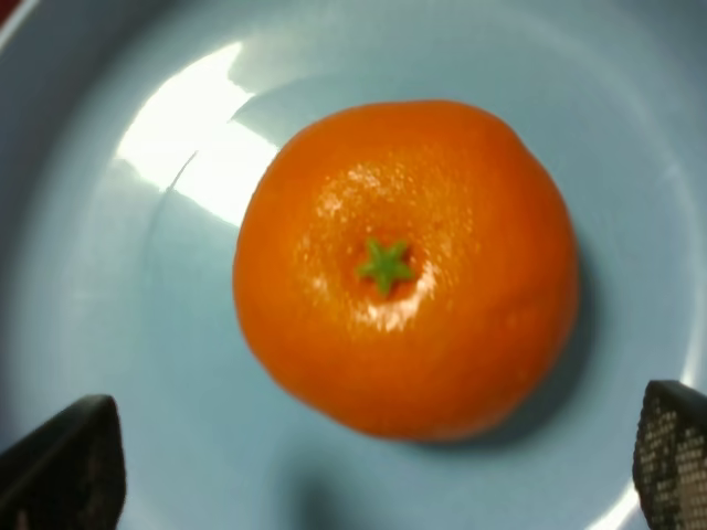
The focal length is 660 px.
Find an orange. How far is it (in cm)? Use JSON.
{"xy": [405, 284], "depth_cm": 12.6}
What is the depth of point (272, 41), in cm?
18.8
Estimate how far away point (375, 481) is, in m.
0.17
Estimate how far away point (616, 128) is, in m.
0.17
